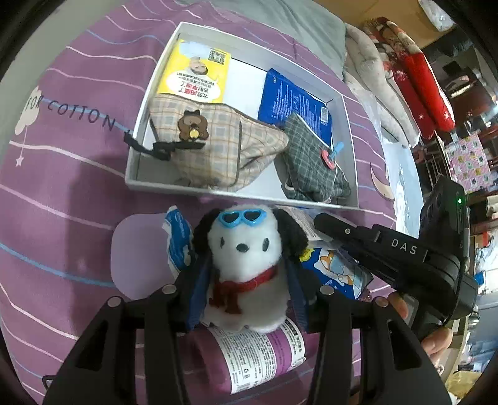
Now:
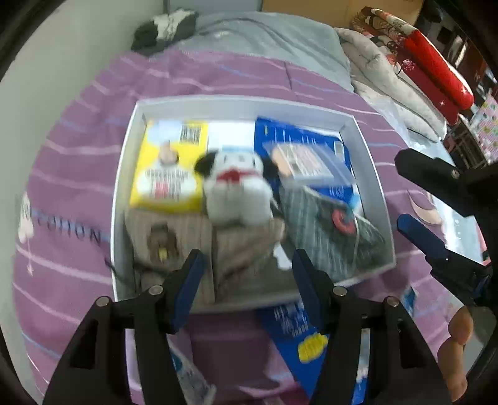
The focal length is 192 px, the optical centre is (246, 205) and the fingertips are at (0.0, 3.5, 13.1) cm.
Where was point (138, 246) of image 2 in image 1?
[165, 126]
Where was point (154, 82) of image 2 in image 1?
[189, 19]
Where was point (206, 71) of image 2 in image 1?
[228, 26]
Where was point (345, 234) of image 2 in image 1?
[328, 167]
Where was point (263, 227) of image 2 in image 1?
[275, 134]
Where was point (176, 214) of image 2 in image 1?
[207, 104]
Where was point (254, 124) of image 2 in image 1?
[266, 72]
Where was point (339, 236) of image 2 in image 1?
[323, 168]
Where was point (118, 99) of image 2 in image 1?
[155, 24]
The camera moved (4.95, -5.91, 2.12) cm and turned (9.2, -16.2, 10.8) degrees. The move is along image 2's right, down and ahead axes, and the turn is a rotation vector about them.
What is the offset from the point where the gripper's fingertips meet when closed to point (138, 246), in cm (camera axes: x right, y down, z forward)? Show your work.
In image 1: (165, 126)
Lens distortion: large, but it mostly cancels out here
Corrected for the turn = (165, 126) rotated by (-9.2, 16.2, -10.8) degrees = (217, 174)
Shift in x = 217 − 138 = 79 px
Pixels from centre = 217 − 246 = -29 px
Depth = (focal length × move right − pixels from centre × move ahead) / shift = (192 × 4.95 − (-29) × 2.12) / 79 = (950.4 − (-61.48)) / 79 = 1011.88 / 79 = 12.8 cm
Right of the camera ≈ -8.2 cm
Down from the camera ≈ 3.2 cm
Offset = (right, down, depth) − fingertips = (-8.2, 3.2, 12.8) − (0.0, 3.5, 13.1) = (-8.2, -0.3, -0.3) cm
Between the fingers? no
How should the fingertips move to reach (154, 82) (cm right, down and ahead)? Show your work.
In image 1: (189, 19)
Lens distortion: too large to triangulate
Depth by eye ≈ 18.7 cm
Right of the camera ≈ -11.8 cm
Down from the camera ≈ -15.7 cm
Offset = (right, down, depth) − fingertips = (-11.8, -15.7, 18.7) − (0.0, 3.5, 13.1) = (-11.8, -19.2, 5.6) cm
Between the fingers? no
